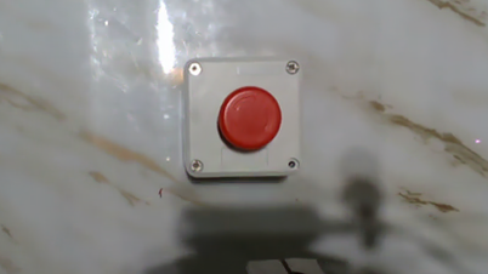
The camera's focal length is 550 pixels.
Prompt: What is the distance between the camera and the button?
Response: 12.0 in

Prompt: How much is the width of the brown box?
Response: brown box not visible

